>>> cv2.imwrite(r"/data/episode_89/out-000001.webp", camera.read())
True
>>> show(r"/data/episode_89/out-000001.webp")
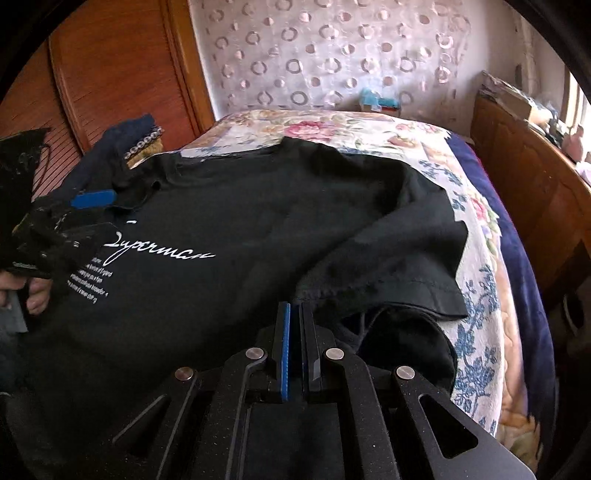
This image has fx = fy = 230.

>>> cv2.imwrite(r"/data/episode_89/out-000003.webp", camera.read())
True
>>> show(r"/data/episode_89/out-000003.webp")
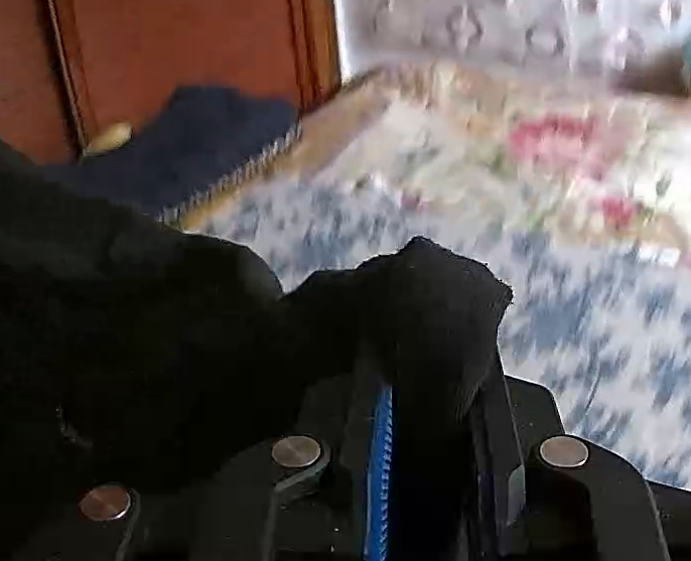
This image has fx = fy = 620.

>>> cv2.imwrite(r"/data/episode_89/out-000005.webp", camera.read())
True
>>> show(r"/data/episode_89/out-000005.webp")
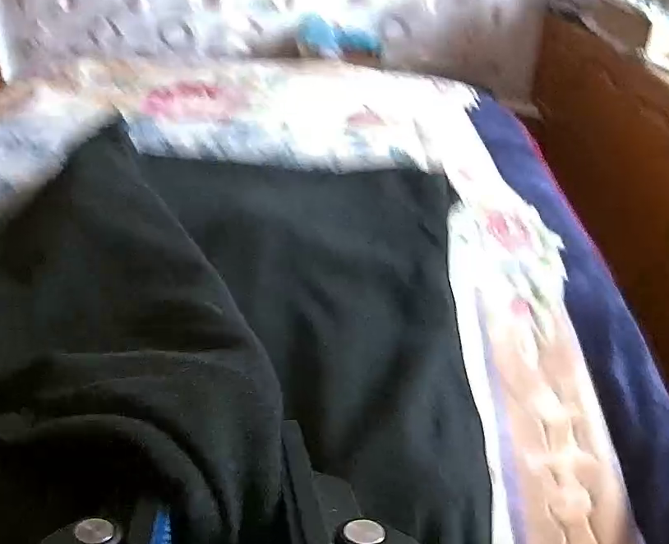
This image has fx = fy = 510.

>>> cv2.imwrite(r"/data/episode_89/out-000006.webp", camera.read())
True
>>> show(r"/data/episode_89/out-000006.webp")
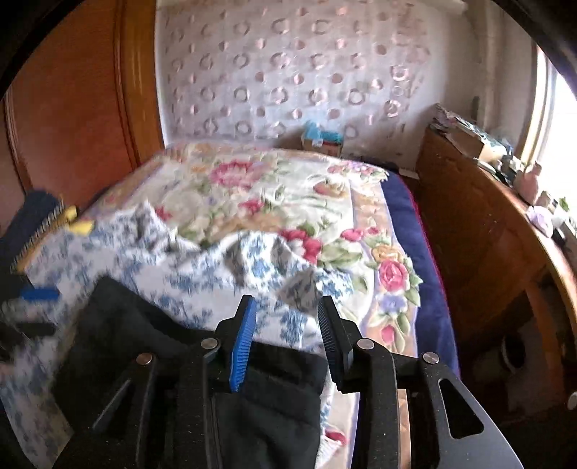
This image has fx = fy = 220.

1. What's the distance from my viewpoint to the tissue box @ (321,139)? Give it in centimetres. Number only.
154
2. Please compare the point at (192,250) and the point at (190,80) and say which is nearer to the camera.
point at (192,250)
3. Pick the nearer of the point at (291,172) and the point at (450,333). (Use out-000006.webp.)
point at (450,333)
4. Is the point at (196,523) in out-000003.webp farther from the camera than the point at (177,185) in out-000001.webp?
No.
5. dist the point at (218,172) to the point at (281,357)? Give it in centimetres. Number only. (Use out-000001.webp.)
22
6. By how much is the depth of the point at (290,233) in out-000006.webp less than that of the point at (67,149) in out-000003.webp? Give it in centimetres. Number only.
43
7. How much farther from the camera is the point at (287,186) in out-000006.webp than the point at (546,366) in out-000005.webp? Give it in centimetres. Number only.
32
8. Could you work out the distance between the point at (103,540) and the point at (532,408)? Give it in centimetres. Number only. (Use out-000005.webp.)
59
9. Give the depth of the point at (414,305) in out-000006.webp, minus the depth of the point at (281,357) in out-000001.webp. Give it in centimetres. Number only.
48
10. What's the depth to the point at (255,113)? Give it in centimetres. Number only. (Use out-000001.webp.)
120
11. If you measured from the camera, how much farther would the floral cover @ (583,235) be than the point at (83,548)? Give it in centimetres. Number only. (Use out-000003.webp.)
50
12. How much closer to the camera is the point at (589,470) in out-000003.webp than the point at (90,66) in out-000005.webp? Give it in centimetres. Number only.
128
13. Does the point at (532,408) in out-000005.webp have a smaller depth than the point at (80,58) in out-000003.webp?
Yes.
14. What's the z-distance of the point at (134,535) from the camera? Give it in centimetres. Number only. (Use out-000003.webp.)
7
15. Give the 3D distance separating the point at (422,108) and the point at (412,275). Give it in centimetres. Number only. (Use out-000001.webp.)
199
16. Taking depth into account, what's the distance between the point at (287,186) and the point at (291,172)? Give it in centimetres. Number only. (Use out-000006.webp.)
14
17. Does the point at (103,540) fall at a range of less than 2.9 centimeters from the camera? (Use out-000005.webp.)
No.
